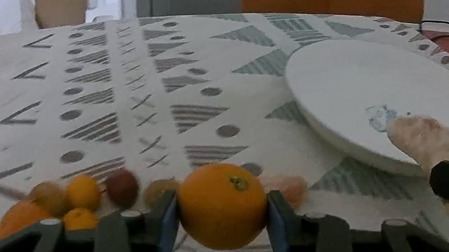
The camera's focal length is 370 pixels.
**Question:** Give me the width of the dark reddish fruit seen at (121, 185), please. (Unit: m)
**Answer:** about 0.024 m

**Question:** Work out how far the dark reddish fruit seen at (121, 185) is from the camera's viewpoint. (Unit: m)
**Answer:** about 0.225 m

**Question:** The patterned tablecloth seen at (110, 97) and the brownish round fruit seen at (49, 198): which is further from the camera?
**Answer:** the patterned tablecloth

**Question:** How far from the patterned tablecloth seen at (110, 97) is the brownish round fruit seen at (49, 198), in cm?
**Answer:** about 13.6 cm

